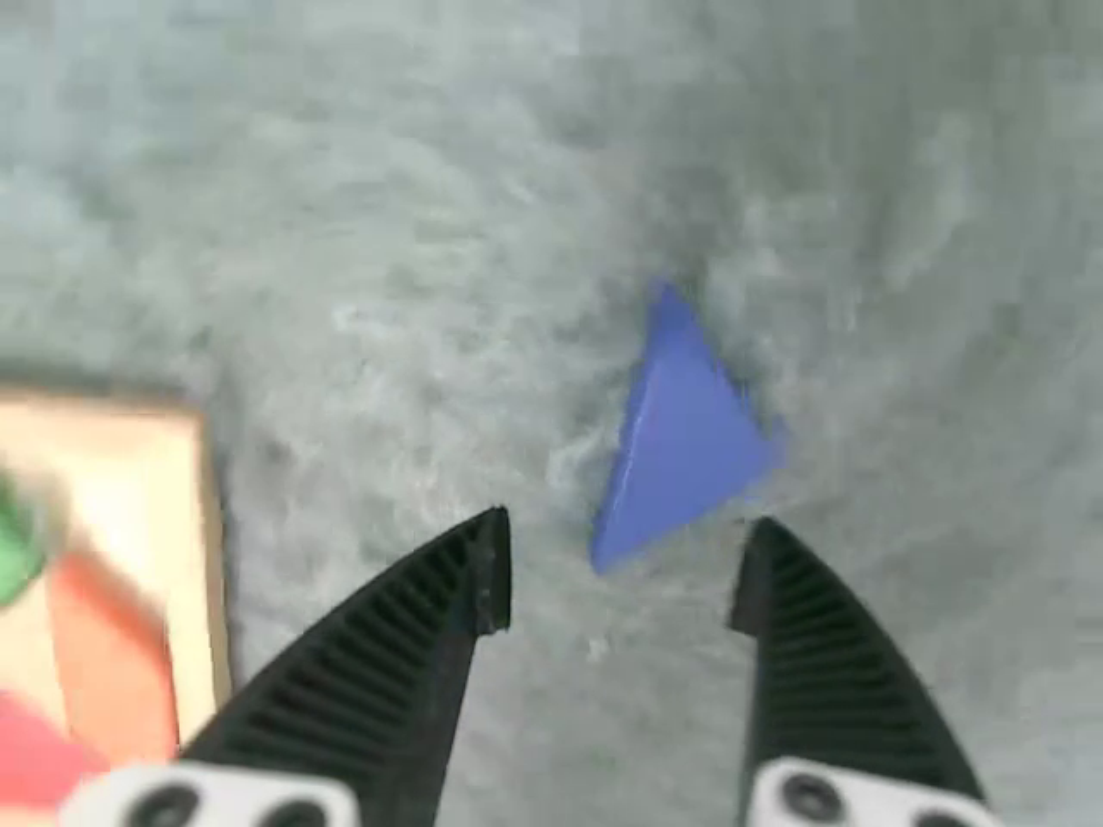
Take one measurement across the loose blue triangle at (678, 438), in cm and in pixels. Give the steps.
Real size ≈ 3.4 cm
Edges: (624, 425), (772, 463)
Apparent size = √((772 − 624)² + (463 − 425)²) = 153 px
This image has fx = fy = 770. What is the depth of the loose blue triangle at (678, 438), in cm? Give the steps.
Distance from the camera = focal length × real size ÷ apparent size = 770 × 3.4 ÷ 153 = 17.1 cm
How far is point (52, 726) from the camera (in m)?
0.188
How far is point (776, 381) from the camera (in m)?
0.165
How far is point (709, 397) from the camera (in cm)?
16.2
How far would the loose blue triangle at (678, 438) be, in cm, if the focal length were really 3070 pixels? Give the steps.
Distance from the camera = focal length × real size ÷ apparent size = 3070 × 3.4 ÷ 153 = 68.2 cm
